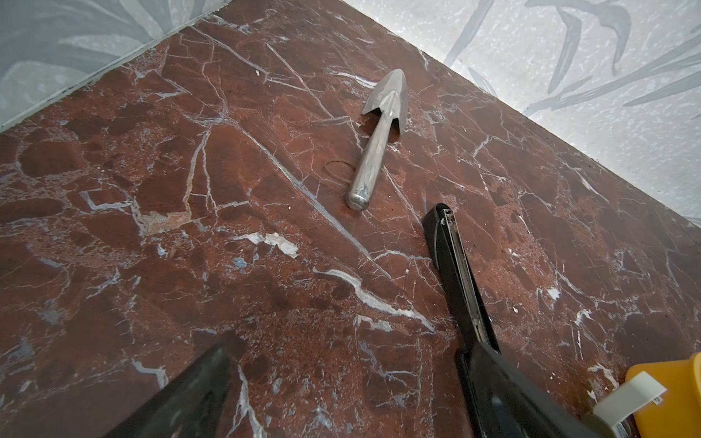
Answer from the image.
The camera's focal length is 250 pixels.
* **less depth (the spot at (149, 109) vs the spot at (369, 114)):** spot at (149, 109)
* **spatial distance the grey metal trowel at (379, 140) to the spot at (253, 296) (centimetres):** 20.2
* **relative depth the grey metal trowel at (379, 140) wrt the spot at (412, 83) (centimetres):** -13.4
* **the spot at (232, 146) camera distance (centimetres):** 24.9
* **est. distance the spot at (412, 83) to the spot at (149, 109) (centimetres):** 36.9
